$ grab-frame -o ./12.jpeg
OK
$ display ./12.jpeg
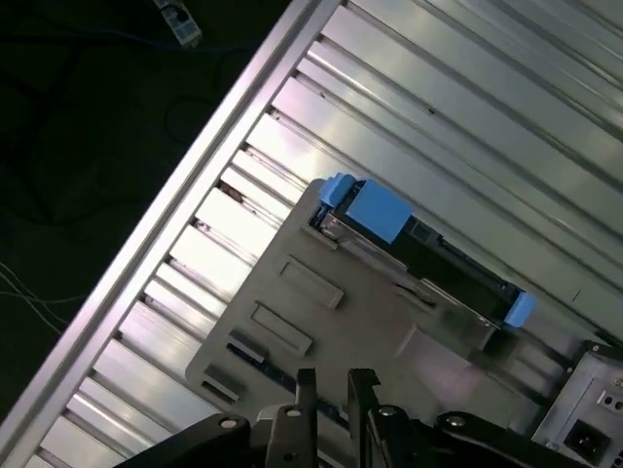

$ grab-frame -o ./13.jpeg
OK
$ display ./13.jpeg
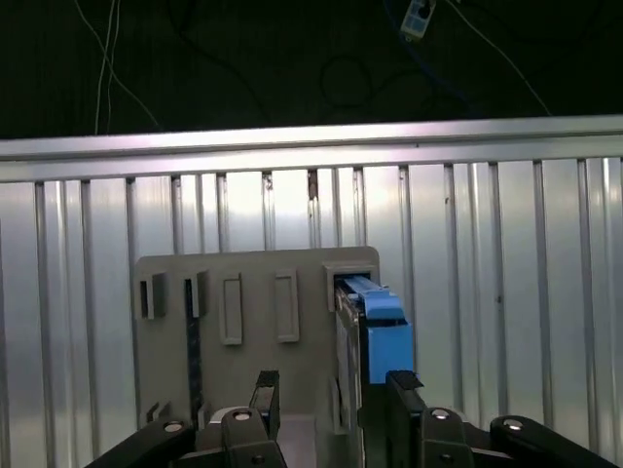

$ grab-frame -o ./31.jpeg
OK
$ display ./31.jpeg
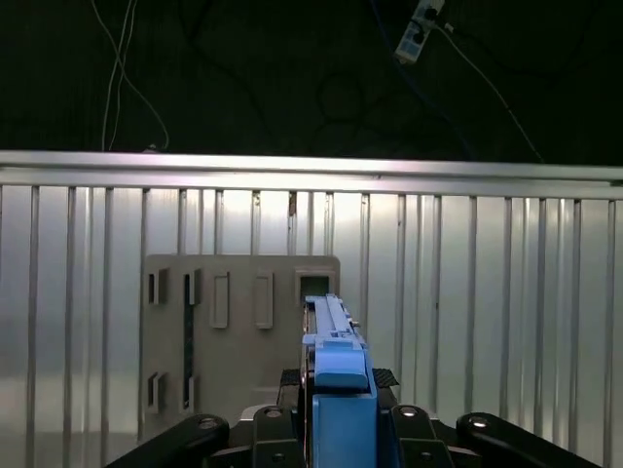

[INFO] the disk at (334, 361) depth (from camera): 12.8 cm
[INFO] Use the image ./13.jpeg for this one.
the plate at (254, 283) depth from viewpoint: 32.6 cm
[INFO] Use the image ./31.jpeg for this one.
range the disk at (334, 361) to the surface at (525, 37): 151.9 cm
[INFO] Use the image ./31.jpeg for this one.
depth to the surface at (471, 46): 126.2 cm
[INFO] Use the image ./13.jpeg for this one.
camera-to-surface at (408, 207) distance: 34.0 cm
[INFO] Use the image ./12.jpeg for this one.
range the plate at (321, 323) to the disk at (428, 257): 16.3 cm
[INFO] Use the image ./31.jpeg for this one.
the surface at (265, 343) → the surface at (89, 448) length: 22.3 cm
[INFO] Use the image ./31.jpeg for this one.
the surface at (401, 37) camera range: 125.1 cm
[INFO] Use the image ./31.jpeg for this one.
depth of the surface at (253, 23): 124.1 cm
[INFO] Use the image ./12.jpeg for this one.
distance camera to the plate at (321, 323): 32.8 cm
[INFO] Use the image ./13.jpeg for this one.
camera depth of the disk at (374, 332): 17.7 cm
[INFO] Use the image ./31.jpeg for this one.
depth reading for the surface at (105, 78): 124.1 cm
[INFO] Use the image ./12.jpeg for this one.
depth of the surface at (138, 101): 116.2 cm
